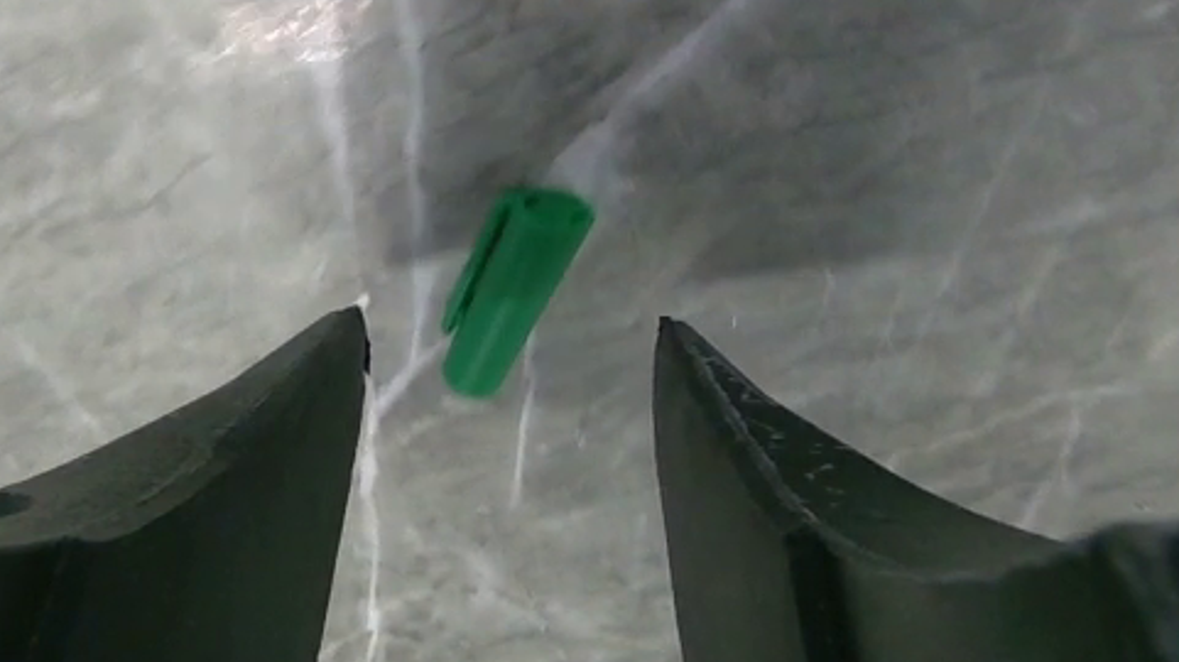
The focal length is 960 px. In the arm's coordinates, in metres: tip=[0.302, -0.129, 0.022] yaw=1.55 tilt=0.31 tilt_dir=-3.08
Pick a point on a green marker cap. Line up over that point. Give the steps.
Green marker cap: at (513, 288)
Spot straight below the gripper: (511, 303)
Gap right in the image ~ 0.000 m
Gap up in the image ~ 0.004 m
Image right, in the arm's axes = (cos(yaw), sin(yaw)) = (cos(1.55), sin(1.55)) = (0.021, 1.000)
Image up, in the arm's axes = (-sin(yaw), cos(yaw)) = (-1.000, 0.021)
Move = gap right * image right + gap up * image up = 0.000 * (0.021, 1.000) + 0.004 * (-1.000, 0.021) = (-0.004, 0.000) m
Target = tip + move = (0.302, -0.129) + (-0.004, 0.000) = (0.298, -0.129) m
Length of the move = sqrt((-0.004)**2 + 0.000**2) = 0.004 m
Lined up before moving (within 0.02 m)? 0.004 < 0.02, so yes
